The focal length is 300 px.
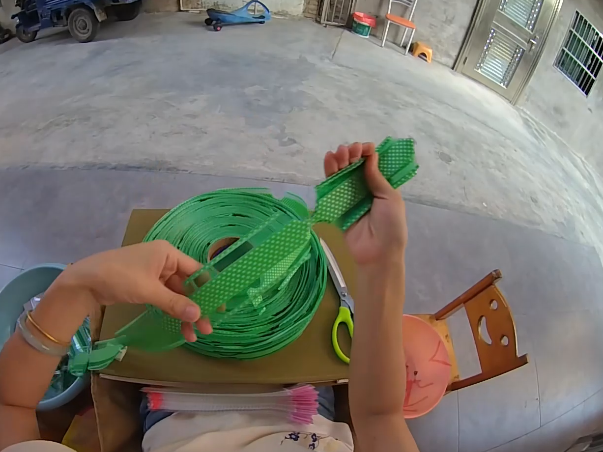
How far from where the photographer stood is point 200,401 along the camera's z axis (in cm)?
34.7

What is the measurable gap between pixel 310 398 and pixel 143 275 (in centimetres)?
31.5

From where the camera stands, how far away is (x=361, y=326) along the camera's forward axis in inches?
11.82

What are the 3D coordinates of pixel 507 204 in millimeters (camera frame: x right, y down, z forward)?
(1459, -172, 1751)

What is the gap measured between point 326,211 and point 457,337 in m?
1.148

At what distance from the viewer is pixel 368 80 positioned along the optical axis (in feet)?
7.632

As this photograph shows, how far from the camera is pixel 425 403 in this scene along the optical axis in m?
0.572

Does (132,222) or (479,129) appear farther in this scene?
(479,129)

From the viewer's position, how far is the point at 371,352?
29.3cm

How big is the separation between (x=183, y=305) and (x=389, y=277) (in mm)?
187

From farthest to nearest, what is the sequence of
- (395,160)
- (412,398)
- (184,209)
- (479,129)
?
(479,129)
(412,398)
(184,209)
(395,160)

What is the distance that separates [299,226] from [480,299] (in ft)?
2.050

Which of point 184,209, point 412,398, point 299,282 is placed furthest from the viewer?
point 412,398

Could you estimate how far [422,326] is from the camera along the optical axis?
0.672 metres

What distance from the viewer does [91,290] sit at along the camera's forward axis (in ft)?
0.656

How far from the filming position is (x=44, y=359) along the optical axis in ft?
0.612

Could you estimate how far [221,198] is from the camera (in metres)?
0.551

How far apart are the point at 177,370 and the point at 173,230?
0.773 ft

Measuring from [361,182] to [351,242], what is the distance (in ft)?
0.200

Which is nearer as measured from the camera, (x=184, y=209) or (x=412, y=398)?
(x=184, y=209)

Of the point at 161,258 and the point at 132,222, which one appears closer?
the point at 161,258

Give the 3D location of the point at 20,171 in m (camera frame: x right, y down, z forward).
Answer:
(-1.485, -0.335, 1.077)

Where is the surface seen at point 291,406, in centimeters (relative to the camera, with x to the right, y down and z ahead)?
(-0.5, 25.9, 38.0)
